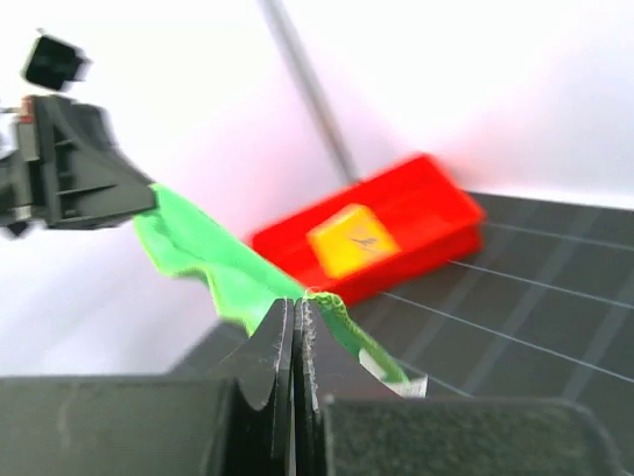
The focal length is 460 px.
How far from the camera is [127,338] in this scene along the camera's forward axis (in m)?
0.91

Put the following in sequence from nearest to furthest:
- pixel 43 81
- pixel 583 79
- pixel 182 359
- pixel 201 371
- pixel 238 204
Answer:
pixel 201 371 < pixel 43 81 < pixel 583 79 < pixel 182 359 < pixel 238 204

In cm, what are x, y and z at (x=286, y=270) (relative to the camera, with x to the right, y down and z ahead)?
(-6.8, 7.0, 99.5)

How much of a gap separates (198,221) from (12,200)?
17.3 cm

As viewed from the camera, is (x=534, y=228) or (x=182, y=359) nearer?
(x=534, y=228)

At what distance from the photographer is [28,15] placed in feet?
2.35

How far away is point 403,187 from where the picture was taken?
1.02m

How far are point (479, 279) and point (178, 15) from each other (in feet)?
2.40

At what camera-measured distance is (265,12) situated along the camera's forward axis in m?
0.98

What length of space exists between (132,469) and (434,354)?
2.258 feet

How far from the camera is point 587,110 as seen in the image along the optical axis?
698 millimetres

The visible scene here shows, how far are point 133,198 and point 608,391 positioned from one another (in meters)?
0.56

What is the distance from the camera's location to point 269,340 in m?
0.10

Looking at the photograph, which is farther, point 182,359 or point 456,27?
point 182,359

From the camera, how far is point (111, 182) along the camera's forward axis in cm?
33.0

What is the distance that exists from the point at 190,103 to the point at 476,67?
537mm

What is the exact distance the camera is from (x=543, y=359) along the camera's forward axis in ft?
1.96

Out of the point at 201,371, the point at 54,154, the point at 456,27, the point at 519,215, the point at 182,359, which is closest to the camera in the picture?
the point at 201,371

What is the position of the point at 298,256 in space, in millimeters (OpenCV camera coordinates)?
(-41, 41, 1012)

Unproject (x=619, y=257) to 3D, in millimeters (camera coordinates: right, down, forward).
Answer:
(436, 28, 666)

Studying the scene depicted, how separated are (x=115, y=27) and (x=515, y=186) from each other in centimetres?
79.0

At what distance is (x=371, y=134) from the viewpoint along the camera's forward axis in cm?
107.2

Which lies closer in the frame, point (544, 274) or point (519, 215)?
point (544, 274)
